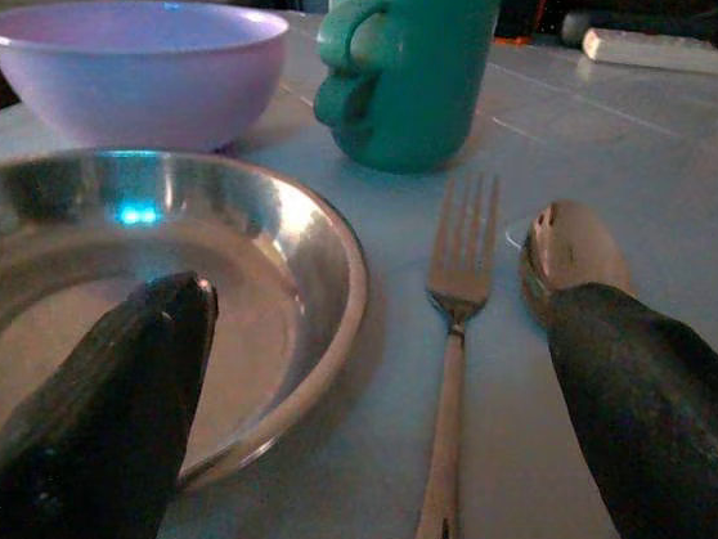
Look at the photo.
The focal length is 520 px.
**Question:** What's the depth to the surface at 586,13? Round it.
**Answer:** Maybe 56 cm.

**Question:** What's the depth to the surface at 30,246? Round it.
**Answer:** Maybe 17 cm.

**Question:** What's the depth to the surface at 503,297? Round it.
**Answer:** Maybe 18 cm.

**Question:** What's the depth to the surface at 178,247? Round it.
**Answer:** Maybe 18 cm.

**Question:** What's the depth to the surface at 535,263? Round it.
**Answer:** Maybe 18 cm.

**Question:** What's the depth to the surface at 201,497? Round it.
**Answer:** Maybe 11 cm.

